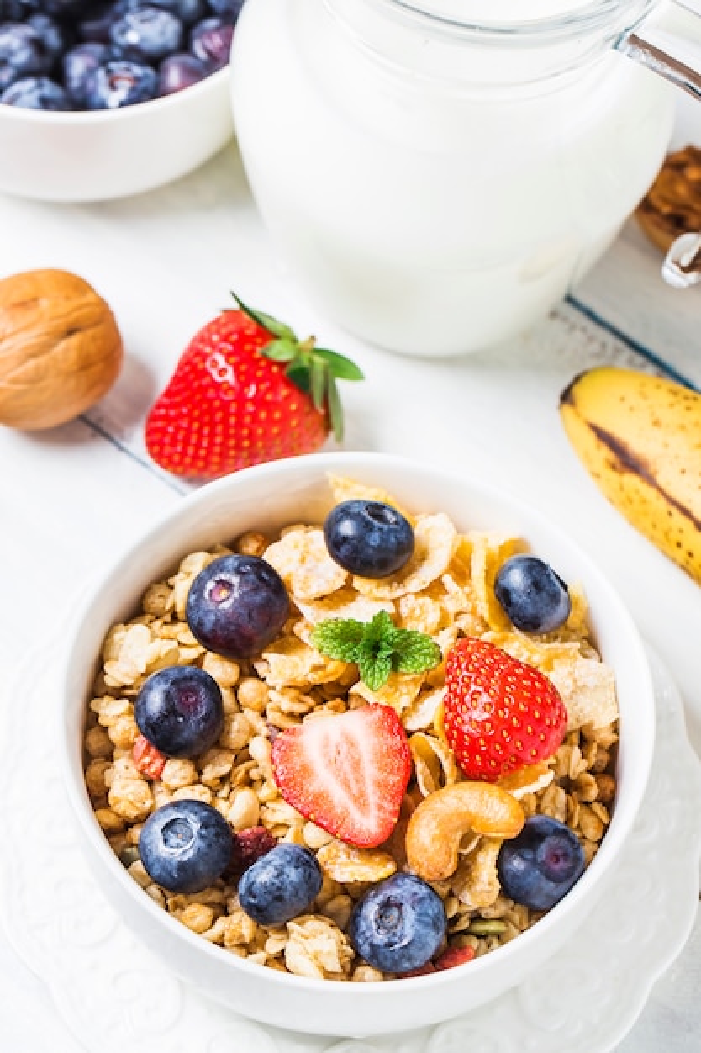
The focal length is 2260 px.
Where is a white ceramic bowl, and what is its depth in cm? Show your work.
Pixel: (311, 503)
Edge pixels: (311, 458), (387, 1028)
Size in the image = √((387 - 311)² + (1028 - 458)²) = 575 px
Real size ≈ 11.3 cm
Depth = focal length × real size / size in the image = 2260 × 11.3 / 575 = 44.4 cm
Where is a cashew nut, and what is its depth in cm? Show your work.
Pixel: (458, 823)
Edge pixels: (407, 855), (510, 794)
Size in the image = √((510 - 407)² + (855 - 794)²) = 120 px
Real size ≈ 2.2 cm
Depth = focal length × real size / size in the image = 2260 × 2.2 / 120 = 41.4 cm
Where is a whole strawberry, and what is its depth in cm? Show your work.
Pixel: (246, 397)
Edge pixels: (147, 439), (343, 357)
Size in the image = √((343 - 147)² + (439 - 357)²) = 212 px
Real size ≈ 4.9 cm
Depth = focal length × real size / size in the image = 2260 × 4.9 / 212 = 52.2 cm
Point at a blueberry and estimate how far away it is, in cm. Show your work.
Pixel: (237, 606)
Edge pixels: (202, 645), (269, 564)
Size in the image = √((269 - 202)² + (645 - 564)²) = 105 px
Real size ≈ 2.1 cm
Depth = focal length × real size / size in the image = 2260 × 2.1 / 105 = 45.2 cm
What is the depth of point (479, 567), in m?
0.459
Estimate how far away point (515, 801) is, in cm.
42.5
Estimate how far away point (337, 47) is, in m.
0.480
